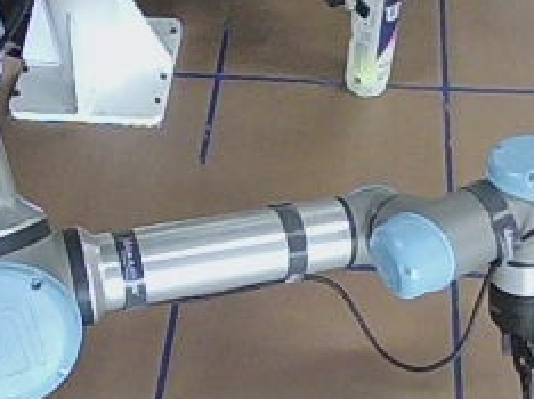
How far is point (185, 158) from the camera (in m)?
1.362
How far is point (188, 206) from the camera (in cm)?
131.3
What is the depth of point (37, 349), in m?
0.619
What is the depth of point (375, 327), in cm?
118.1
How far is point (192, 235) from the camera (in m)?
0.808
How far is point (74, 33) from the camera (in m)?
1.339
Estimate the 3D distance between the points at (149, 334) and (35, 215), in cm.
55.2
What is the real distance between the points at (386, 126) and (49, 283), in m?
0.905
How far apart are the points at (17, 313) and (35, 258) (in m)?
0.045
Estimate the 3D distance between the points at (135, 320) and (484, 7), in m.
0.911
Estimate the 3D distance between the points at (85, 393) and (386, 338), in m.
0.414
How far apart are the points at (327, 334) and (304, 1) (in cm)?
74.5
